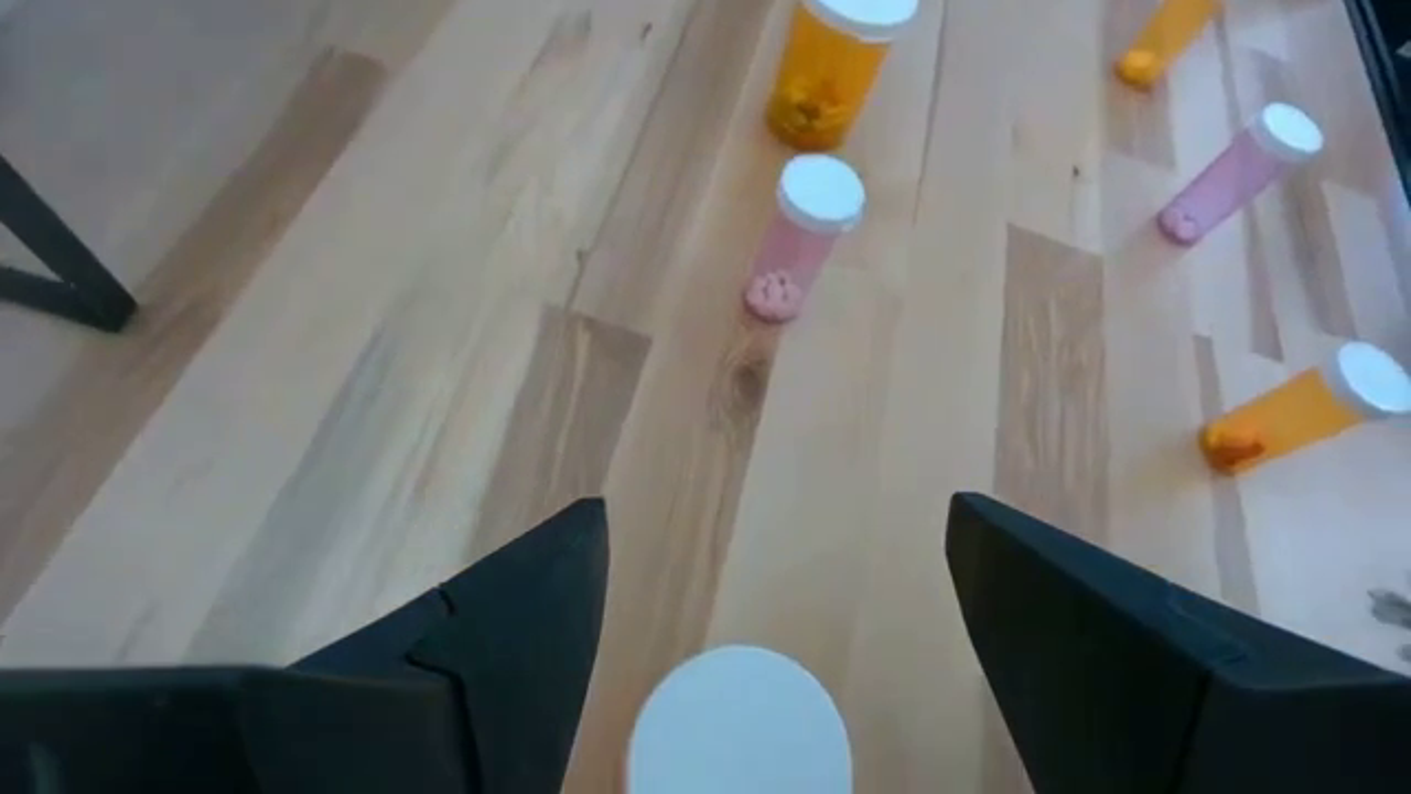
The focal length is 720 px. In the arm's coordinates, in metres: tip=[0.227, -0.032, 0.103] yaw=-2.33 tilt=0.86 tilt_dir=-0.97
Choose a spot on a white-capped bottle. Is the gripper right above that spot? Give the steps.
White-capped bottle: at (739, 717)
Where the gripper would land: (658, 650)
Error right in the picture ≈ 0.007 m
Error up in the picture ≈ -0.024 m
Picture right, in the arm's axes = (cos(yaw), sin(yaw)) = (cos(-2.33), sin(-2.33)) = (-0.688, -0.725)
Picture up, in the arm's axes = (-sin(yaw), cos(yaw)) = (0.725, -0.688)
Move = error right × picture right + error up × picture up = 0.007 × (-0.688, -0.725) + (-0.024) × (0.725, -0.688) = (-0.022, 0.011) m
Target = tip + move = (0.227, -0.032) + (-0.022, 0.011) = (0.205, -0.021) m
Length of the move = √((-0.022)² + 0.011²) = 0.025 m
Lined up (within 0.02 m)? 0.025 ≥ 0.02, so no
